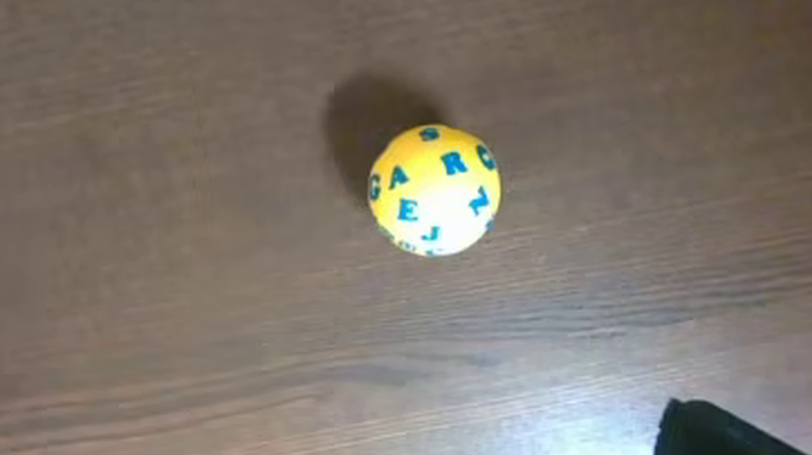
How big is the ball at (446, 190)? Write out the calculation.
True size ≈ 6.4 cm
Edge pixels: (368, 190), (501, 190)
Apparent size = 501 - 368 = 133 px
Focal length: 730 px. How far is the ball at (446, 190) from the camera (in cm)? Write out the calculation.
Distance = focal length * true size / apparent size = 730 * 6.4 / 133 = 35.1 cm
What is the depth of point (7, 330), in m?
0.396
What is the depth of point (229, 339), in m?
0.400
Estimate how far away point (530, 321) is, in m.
0.406
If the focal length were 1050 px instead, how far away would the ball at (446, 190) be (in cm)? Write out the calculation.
Distance = focal length * true size / apparent size = 1050 * 6.4 / 133 = 50.5 cm
